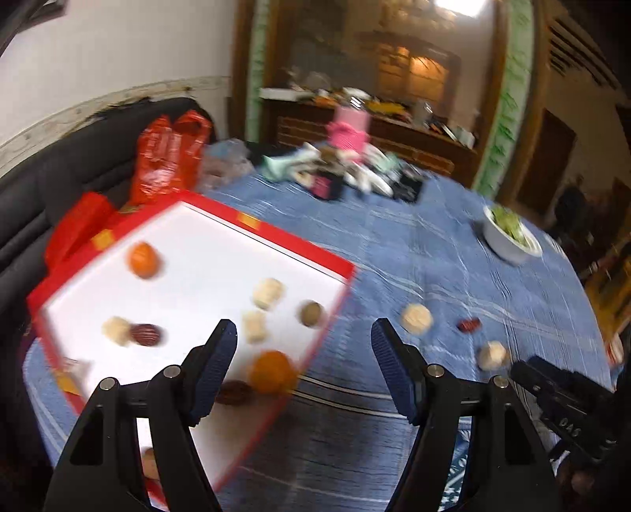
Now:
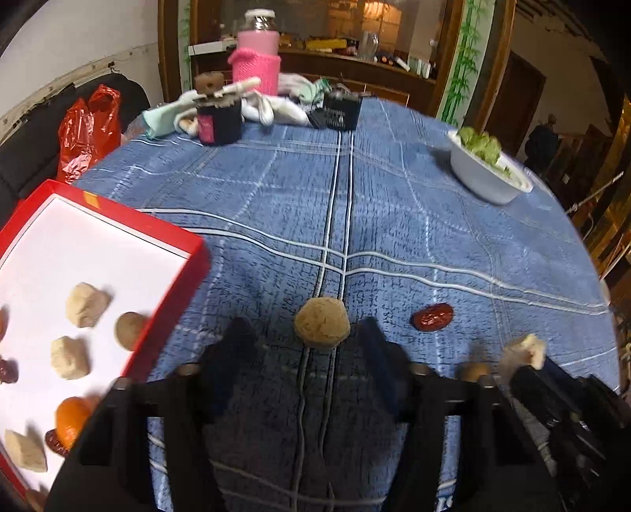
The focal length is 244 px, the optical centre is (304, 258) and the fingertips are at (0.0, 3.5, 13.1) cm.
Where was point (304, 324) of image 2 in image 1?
[409, 316]
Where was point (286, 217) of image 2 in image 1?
[389, 262]
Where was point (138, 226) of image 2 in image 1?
[301, 251]
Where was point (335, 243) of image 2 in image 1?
[417, 281]
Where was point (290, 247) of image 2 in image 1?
[394, 279]
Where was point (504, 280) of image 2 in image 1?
[512, 312]
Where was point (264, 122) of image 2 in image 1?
[362, 190]
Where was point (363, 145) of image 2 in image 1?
[426, 216]
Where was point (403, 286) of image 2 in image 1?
[453, 308]
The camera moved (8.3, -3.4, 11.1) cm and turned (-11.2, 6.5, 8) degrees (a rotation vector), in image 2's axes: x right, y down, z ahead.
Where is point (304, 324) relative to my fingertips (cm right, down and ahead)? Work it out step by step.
Same point in image 1: (409, 316)
Lens distortion: too large to triangulate
Depth ≈ 12.3 cm
Right of the camera = (x - centre x) * depth / focal length = (304 - 304) * 12.3 / 244 = 0.0 cm
Down from the camera = (y - centre y) * depth / focal length = (324 - 258) * 12.3 / 244 = 3.3 cm
From the fingertips = (right, down, depth) - fingertips = (0.0, 3.3, 12.3) - (0.0, 3.5, 13.1) = (0.0, -0.2, -0.8) cm
Would the fingertips close on that exact spot? yes
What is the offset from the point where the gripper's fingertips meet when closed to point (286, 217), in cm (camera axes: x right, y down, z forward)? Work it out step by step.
Same point in image 1: (389, 262)
Lens distortion: too large to triangulate
Depth ≈ 19.0 cm
Right of the camera = (x - centre x) * depth / focal length = (286 - 304) * 19.0 / 244 = -1.4 cm
Down from the camera = (y - centre y) * depth / focal length = (217 - 258) * 19.0 / 244 = -3.2 cm
From the fingertips = (right, down, depth) - fingertips = (-1.4, -3.2, 19.0) - (0.0, 3.5, 13.1) = (-1.4, -6.7, 5.9) cm
Would the fingertips close on that exact spot? no
